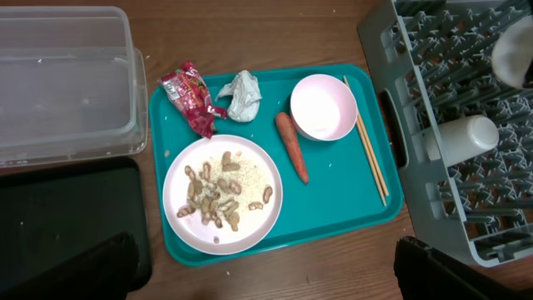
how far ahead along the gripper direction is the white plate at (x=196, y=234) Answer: about 25 centimetres
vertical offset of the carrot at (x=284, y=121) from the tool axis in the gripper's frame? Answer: down 9 centimetres
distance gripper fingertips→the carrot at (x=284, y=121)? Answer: about 38 centimetres
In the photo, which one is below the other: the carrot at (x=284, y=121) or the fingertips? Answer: the fingertips
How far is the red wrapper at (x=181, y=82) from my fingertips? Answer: about 40 centimetres
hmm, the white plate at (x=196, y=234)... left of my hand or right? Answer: left
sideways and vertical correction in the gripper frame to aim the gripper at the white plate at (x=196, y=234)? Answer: left 11 centimetres, down 23 centimetres
